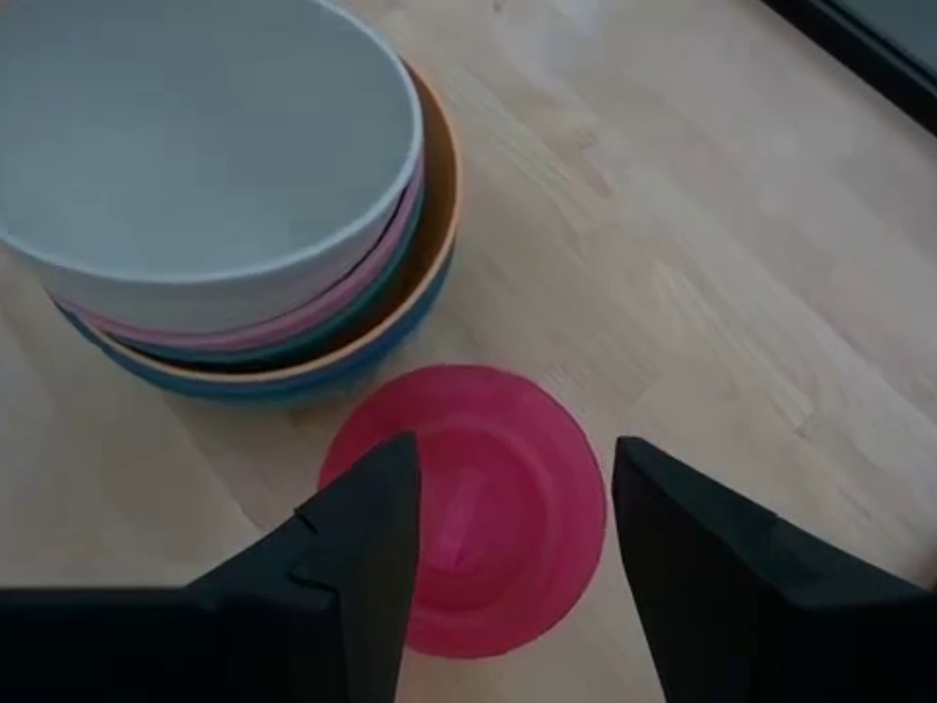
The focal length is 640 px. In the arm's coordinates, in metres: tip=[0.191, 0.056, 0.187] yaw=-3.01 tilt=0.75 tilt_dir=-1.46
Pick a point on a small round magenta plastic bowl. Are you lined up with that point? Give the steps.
Small round magenta plastic bowl: at (465, 502)
Spot straight below the gripper: (465, 560)
Gap right in the picture ~ 0.000 m
Gap up in the picture ~ 0.026 m
Picture right, in the arm's axes = (cos(yaw), sin(yaw)) = (cos(-3.01), sin(-3.01)) = (-0.991, -0.131)
Picture up, in the arm's axes = (-sin(yaw), cos(yaw)) = (0.131, -0.991)
Move = gap right * picture right + gap up * picture up = 0.000 * (-0.991, -0.131) + 0.026 * (0.131, -0.991) = (0.003, -0.026) m
New position = tip + move = (0.191, 0.056) + (0.003, -0.026) = (0.194, 0.030) m
Distance to move = sqrt(0.003**2 + (-0.026)**2) = 0.026 m
Lined up (within 0.02 m)? 0.026 >= 0.02, so no
